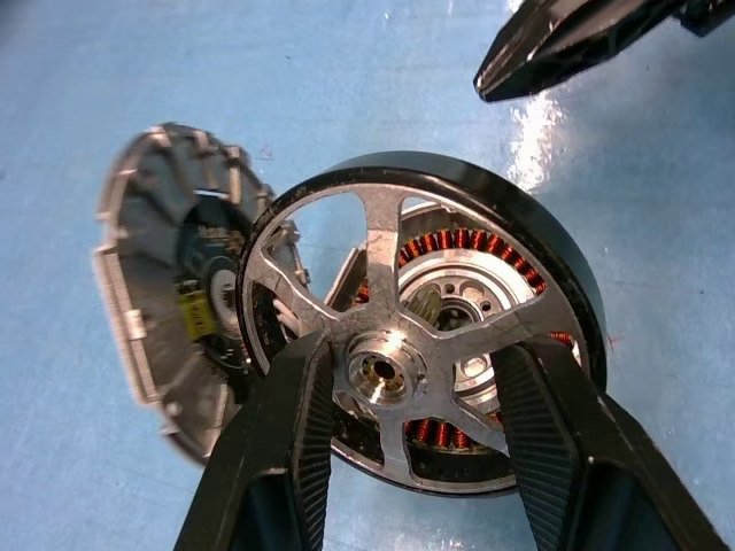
Relative to the camera, point 467,54 sits at a depth of 0.248 metres.
Along the camera's viewing axis, the rotor seen at 418,326 is 0.095 metres out.
distance from point 120,449 to the rotor seen at 418,326 is roughly 0.216 metres
The distance between the camera and point 443,122 comes out to 0.240 metres.
As the crow flies, point 558,30 to point 335,72 is 0.164 metres.
From the viewpoint of this photo, point 335,72 is 0.272 metres away.
The straight-line distance between point 443,122 and point 63,196 is 0.265 metres.
